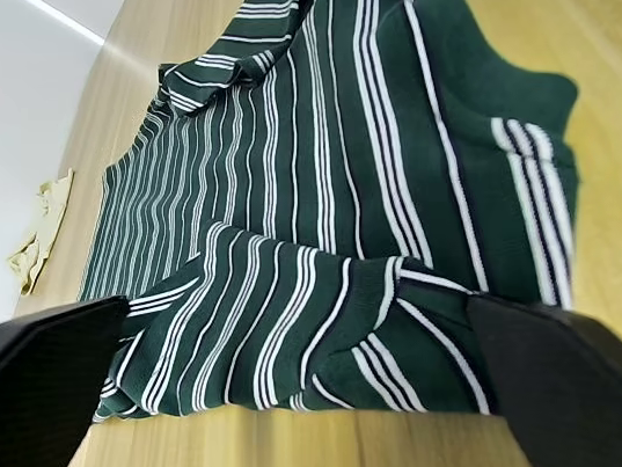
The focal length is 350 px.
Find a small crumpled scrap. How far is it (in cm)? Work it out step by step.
Location: (39, 233)
Endpoints: (18, 281), (64, 177)
Size in the image = √((64 − 18)² + (281 − 177)²) = 114 px
Real size ≈ 21.0 cm
Distance from the camera = focal length × real size ÷ size in the image = 350 × 21.0 ÷ 114 = 64.5 cm
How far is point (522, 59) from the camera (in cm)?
11.6
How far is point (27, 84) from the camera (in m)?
0.767
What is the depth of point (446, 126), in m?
0.123
